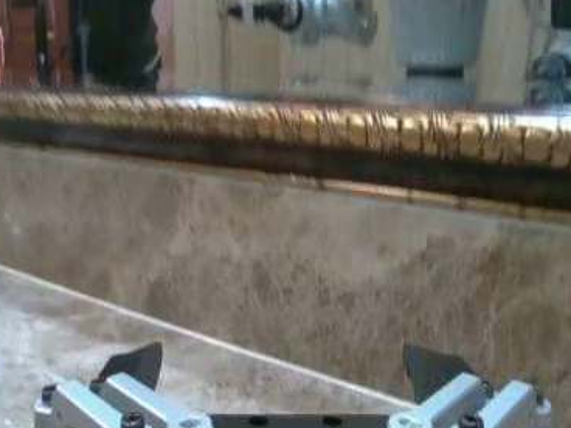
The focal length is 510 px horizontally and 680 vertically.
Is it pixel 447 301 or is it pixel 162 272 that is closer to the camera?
pixel 447 301

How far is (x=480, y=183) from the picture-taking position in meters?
0.35

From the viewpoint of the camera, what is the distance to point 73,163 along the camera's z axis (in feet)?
1.78

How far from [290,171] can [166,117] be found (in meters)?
0.12

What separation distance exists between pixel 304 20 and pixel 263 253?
750 millimetres

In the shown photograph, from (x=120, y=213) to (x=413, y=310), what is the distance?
1.001ft

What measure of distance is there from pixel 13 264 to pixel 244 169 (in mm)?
371

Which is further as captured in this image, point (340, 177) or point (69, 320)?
point (69, 320)

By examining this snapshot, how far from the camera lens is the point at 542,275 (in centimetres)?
34.8

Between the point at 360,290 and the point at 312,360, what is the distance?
0.07 meters

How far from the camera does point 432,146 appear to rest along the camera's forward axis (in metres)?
0.35

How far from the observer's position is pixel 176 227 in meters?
0.49

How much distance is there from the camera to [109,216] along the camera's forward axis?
53.1cm

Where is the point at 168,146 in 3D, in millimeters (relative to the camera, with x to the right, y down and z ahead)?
(-112, -48, 473)

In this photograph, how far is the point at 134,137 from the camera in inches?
19.14

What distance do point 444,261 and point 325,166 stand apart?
0.343ft

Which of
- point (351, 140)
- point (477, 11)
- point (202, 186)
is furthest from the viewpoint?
point (477, 11)

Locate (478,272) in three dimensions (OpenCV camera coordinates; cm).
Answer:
(13.6, 3.1, 36.7)

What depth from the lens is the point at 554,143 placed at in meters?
0.32

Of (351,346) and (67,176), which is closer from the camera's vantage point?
(351,346)

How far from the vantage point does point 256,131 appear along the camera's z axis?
414 mm

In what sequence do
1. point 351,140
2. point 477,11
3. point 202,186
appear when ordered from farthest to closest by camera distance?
point 477,11 → point 202,186 → point 351,140

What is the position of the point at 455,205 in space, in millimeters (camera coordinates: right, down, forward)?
(120, -5, 366)
